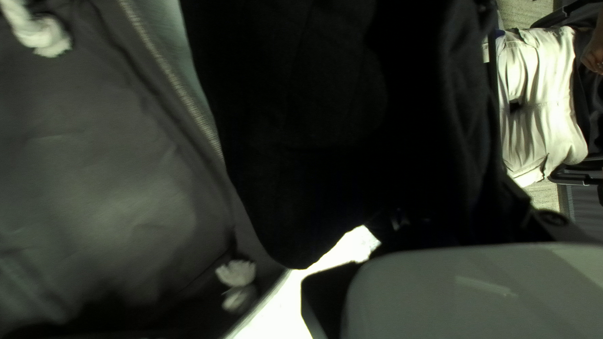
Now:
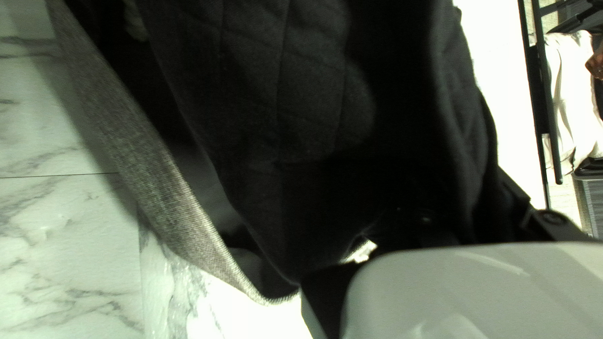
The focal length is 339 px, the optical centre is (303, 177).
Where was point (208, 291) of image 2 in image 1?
out of view
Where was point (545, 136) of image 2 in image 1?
hidden
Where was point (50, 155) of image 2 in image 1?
out of view
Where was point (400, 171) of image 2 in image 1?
moved
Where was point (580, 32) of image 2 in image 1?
[563, 29]
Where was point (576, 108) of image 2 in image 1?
[552, 113]
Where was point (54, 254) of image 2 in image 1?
out of view
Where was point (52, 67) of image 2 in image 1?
out of view
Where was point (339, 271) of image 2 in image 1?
on the gripper
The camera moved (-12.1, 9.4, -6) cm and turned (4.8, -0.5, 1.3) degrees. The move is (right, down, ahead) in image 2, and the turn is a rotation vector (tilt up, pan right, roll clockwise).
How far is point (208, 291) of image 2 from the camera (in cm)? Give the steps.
In image 1: out of view, so can't triangulate
Depth by eye ≈ 35.2 cm
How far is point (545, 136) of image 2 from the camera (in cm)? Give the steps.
In image 1: hidden, so can't triangulate
Depth by eye ≈ 59.1 cm
